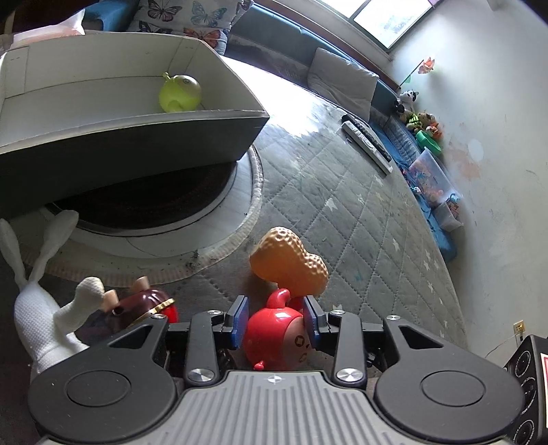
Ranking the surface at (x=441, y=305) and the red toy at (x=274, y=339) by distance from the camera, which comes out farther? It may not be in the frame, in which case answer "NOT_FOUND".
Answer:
the surface at (x=441, y=305)
